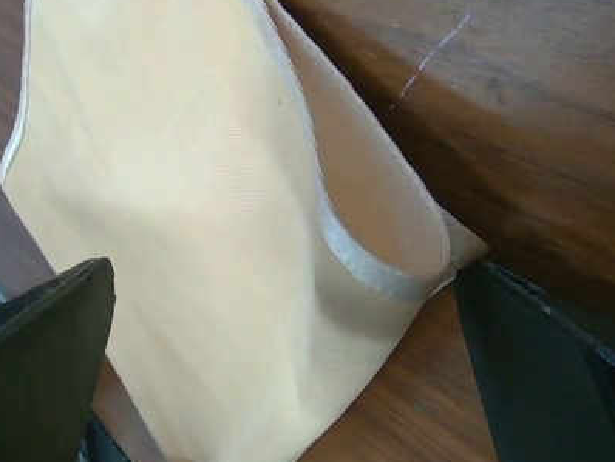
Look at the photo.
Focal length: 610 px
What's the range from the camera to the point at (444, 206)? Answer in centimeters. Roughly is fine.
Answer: Approx. 15 cm
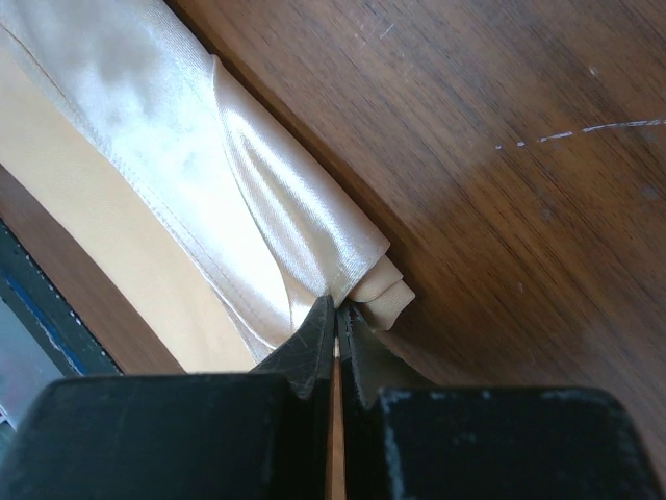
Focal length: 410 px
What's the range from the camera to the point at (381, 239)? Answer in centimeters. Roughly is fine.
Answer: Approx. 13 cm
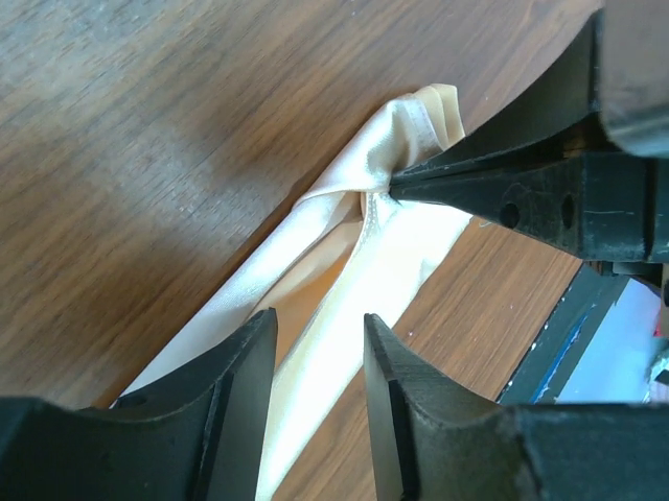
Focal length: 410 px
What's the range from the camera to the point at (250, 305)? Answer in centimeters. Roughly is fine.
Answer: Approx. 16 cm
